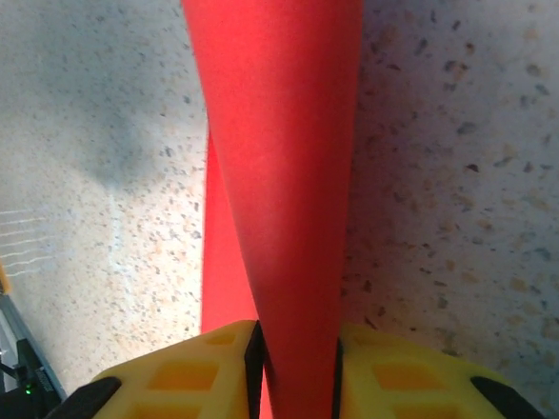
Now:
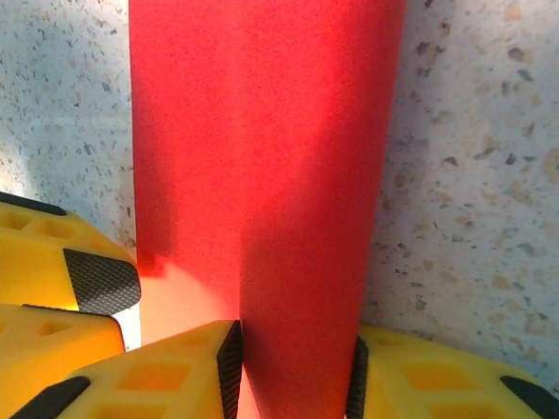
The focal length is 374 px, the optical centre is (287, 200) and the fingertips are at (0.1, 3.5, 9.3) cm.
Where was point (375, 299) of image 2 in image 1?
[402, 296]
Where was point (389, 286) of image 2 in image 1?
[414, 283]
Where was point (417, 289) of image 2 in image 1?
[440, 288]
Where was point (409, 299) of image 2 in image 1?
[433, 297]
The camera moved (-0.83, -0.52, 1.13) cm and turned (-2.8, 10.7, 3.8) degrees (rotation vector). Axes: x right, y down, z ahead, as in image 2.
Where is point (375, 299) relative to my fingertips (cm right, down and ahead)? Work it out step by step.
Match in image 1: (402, 296)
Lens distortion: small
With the camera's turn undone = (402, 296) rotated by (2.8, -10.7, -3.8) degrees = (333, 268)
Disparity in x = 333 - 375 = -42 px
Pixels from centre = 333 - 287 = 46 px
Depth = (focal length * move right - pixels from centre * move ahead) / disparity = (374 * (-0.83) - 46 * 1.13) / (-42) = (-310.42 - 51.98) / (-42) = -362.4 / (-42) = 8.6 cm
Right of the camera = (x - centre x) * depth / focal length = (375 - 287) * 8.6 / 374 = 2.0 cm
Down from the camera = (y - centre y) * depth / focal length = (299 - 200) * 8.6 / 374 = 2.3 cm
From the fingertips = (right, down, depth) - fingertips = (2.0, 2.3, 8.6) - (0.1, 3.5, 9.3) = (1.9, -1.2, -0.7) cm
If I closed now, would that point be between the fingertips? maybe
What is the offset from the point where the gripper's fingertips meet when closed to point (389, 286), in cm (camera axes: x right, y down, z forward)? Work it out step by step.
Match in image 1: (414, 283)
Lens distortion: small
With the camera's turn undone = (414, 283) rotated by (2.8, -10.7, -3.8) degrees = (343, 255)
Disparity in x = 343 - 389 = -46 px
Pixels from centre = 343 - 287 = 56 px
Depth = (focal length * move right - pixels from centre * move ahead) / disparity = (374 * (-0.83) - 56 * 1.13) / (-46) = (-310.42 - 63.28) / (-46) = -373.7 / (-46) = 8.1 cm
Right of the camera = (x - centre x) * depth / focal length = (389 - 287) * 8.1 / 374 = 2.2 cm
Down from the camera = (y - centre y) * depth / focal length = (286 - 200) * 8.1 / 374 = 1.9 cm
From the fingertips = (right, down, depth) - fingertips = (2.2, 1.9, 8.1) - (0.1, 3.5, 9.3) = (2.1, -1.6, -1.2) cm
If I closed now, would that point be between the fingertips? no
